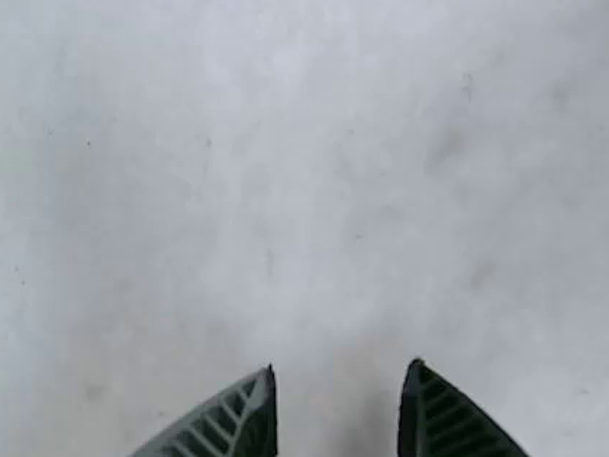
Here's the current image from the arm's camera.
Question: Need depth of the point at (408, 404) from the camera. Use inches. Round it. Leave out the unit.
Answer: 5

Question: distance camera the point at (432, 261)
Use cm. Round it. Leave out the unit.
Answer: 14

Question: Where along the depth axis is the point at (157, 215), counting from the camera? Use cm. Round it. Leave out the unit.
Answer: 16

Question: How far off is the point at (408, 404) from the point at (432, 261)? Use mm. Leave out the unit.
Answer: 37

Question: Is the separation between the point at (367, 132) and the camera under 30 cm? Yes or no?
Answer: yes

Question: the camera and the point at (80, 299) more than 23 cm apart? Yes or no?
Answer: no

